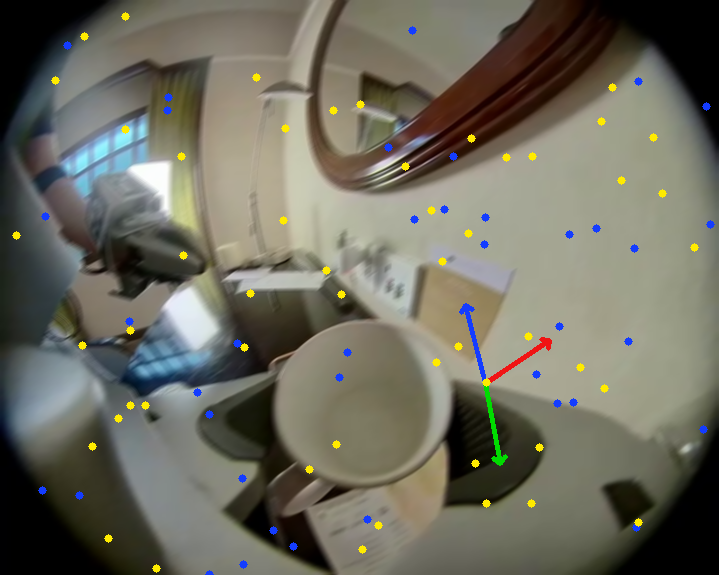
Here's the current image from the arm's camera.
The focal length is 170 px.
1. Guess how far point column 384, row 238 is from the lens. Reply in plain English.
I'd estimate 27.8 centimetres.
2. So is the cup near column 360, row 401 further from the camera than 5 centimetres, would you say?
yes
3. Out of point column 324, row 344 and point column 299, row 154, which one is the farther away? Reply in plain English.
That would be point column 299, row 154.
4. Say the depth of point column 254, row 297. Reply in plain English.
Roughly 40.4 centimetres from the viewpoint.
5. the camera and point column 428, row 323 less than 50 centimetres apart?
yes
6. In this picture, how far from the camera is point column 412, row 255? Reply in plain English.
Approximately 23.2 centimetres.
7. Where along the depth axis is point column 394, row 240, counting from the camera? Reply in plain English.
Roughly 25.7 centimetres.
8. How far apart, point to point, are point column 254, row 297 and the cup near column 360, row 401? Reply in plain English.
42.1 centimetres or so.
